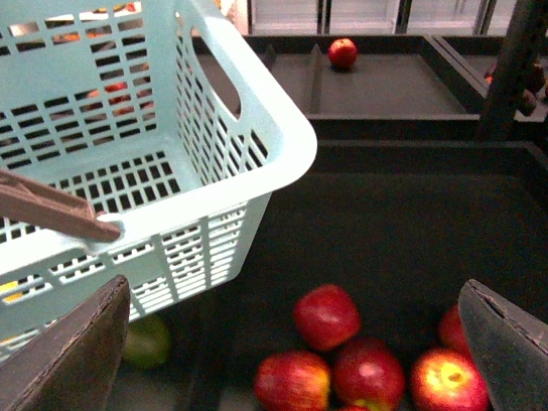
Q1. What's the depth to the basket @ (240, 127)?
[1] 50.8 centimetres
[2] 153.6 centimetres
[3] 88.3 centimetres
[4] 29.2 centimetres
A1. 4

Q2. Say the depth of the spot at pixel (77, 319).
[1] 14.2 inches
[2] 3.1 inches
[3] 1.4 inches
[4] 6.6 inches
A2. 2

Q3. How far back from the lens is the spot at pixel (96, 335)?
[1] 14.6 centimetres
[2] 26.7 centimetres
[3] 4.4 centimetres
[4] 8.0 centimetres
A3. 4

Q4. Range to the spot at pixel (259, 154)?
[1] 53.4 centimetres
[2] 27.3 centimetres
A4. 2

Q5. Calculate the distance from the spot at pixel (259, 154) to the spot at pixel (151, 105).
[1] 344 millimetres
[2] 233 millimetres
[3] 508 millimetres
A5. 2

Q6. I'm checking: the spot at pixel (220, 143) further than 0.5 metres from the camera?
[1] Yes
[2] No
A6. 2

